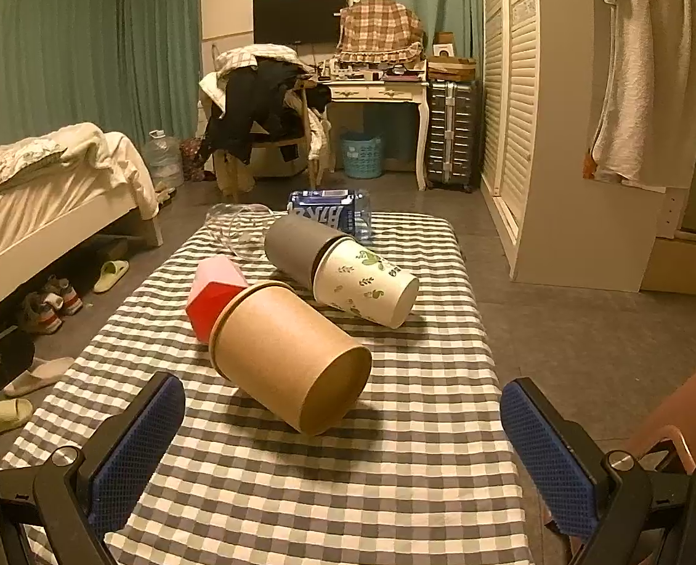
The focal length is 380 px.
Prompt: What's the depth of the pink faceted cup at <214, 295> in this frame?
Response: 0.309 m

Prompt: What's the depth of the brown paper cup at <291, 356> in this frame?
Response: 0.226 m

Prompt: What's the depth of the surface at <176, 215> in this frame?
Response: 2.090 m

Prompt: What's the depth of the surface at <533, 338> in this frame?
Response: 1.099 m

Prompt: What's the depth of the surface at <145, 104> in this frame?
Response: 2.944 m

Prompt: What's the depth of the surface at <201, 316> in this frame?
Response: 0.310 m

